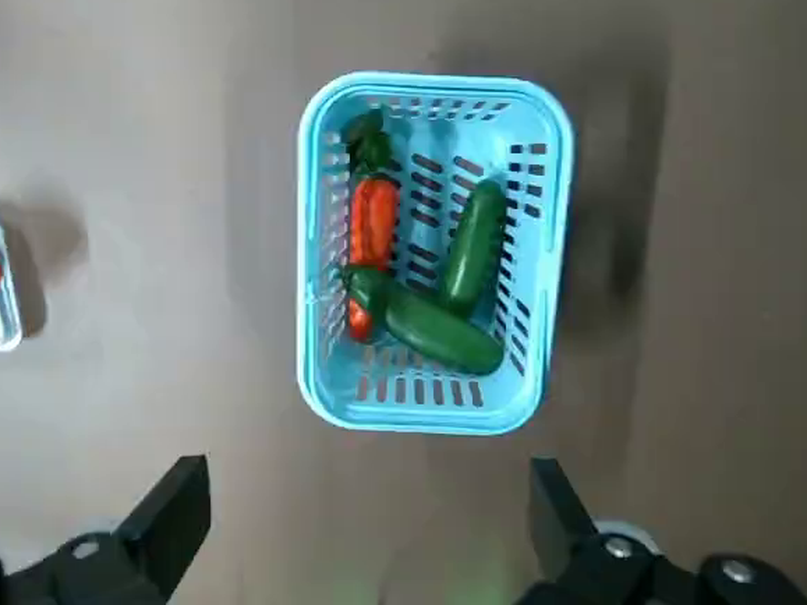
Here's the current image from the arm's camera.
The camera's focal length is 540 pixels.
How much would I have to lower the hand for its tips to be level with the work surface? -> Approximately 0.412 metres.
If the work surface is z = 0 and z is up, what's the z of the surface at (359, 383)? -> Approximately 0.099 metres.
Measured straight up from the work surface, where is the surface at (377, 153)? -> Approximately 0.020 metres.
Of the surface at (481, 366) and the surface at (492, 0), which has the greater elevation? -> The surface at (481, 366).
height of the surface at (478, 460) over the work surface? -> Approximately 0.000 metres.
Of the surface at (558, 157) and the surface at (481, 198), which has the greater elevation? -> The surface at (558, 157).
